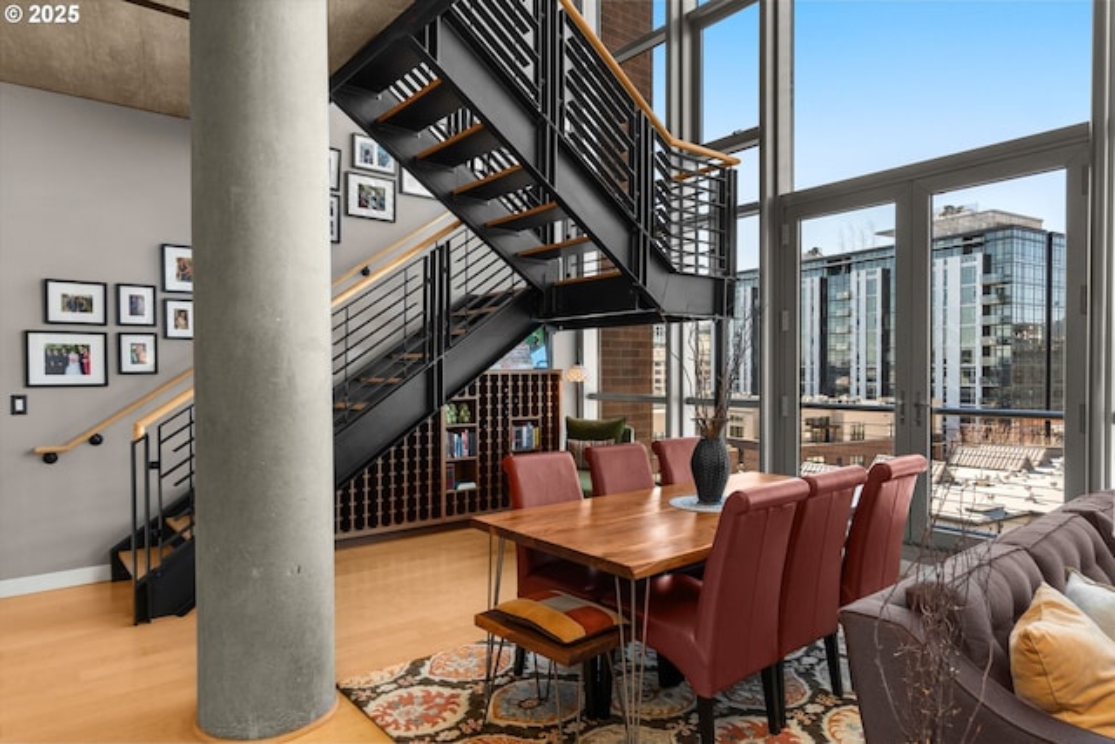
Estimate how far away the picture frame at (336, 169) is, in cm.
603.9
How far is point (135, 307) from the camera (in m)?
5.00
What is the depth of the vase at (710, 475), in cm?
351.8
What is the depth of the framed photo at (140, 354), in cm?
502.3
